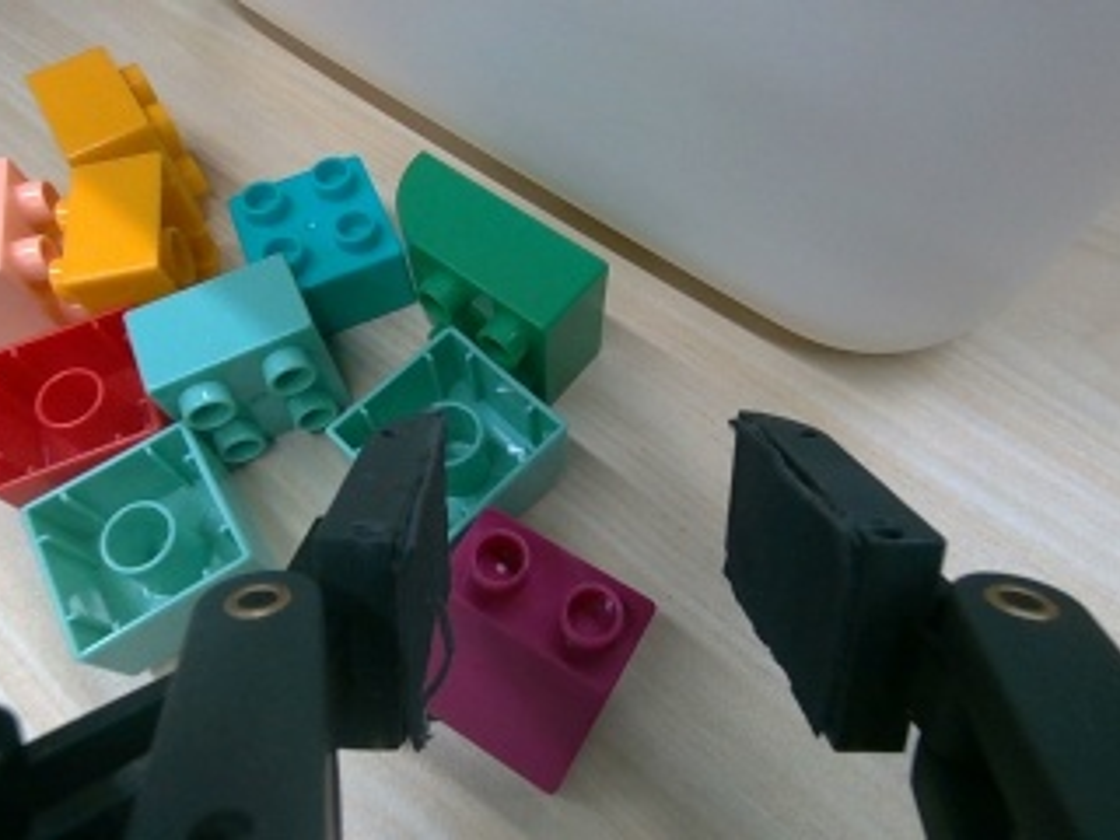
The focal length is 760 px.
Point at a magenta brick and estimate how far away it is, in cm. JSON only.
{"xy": [547, 621], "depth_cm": 11.9}
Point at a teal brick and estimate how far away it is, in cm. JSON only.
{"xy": [141, 530], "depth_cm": 13.5}
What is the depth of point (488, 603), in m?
0.120
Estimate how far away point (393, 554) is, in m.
0.071
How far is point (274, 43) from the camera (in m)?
0.220
